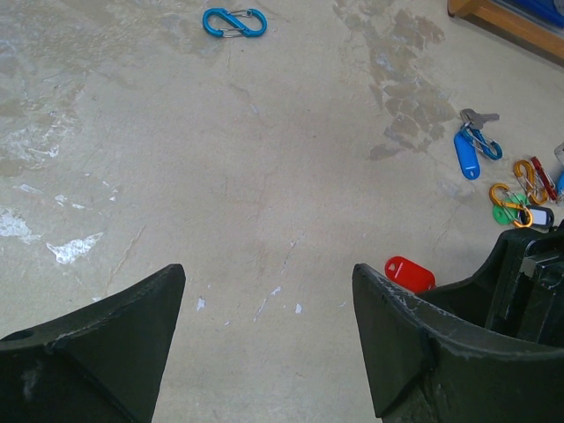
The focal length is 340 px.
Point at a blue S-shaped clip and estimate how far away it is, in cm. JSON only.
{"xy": [240, 30], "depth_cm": 27.1}
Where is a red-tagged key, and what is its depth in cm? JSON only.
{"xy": [411, 277], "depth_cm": 28.7}
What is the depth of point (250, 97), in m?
0.268
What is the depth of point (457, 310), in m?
0.241
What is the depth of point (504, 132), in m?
0.357
